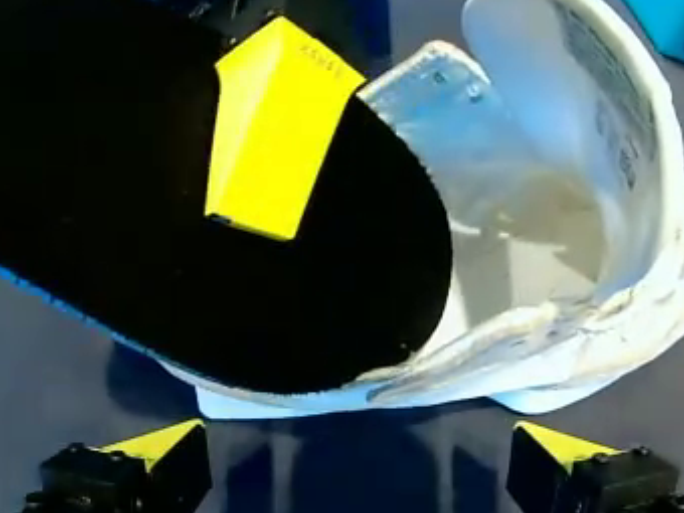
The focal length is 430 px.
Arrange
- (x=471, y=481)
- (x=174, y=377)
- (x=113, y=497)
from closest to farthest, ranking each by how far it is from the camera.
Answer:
1. (x=113, y=497)
2. (x=471, y=481)
3. (x=174, y=377)

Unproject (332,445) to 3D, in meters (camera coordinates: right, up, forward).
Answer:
(-0.005, -0.087, 0.181)

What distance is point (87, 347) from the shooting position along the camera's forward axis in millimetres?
207

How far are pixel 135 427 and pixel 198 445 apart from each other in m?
0.12

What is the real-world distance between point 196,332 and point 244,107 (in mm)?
41

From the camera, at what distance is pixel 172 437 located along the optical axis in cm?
9.0

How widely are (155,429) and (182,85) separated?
0.588 ft

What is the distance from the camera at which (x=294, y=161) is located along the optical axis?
3.13 inches

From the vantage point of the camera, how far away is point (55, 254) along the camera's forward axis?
5.3cm

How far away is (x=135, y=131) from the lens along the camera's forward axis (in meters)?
0.06

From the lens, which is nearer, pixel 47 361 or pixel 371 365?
pixel 371 365

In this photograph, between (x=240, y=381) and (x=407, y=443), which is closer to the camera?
(x=240, y=381)

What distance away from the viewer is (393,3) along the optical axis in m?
0.30

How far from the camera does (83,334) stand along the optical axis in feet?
0.69

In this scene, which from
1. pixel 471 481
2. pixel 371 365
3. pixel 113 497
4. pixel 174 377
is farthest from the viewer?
pixel 174 377

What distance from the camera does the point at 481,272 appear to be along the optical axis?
0.627 feet

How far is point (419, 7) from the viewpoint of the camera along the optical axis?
0.30 meters

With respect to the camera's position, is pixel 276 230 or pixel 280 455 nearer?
pixel 276 230

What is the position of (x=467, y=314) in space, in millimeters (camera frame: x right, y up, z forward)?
(58, -27, 189)

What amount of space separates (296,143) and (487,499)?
0.18 m

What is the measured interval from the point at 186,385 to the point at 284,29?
0.585ft

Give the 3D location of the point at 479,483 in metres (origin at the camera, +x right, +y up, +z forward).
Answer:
(0.063, -0.105, 0.169)
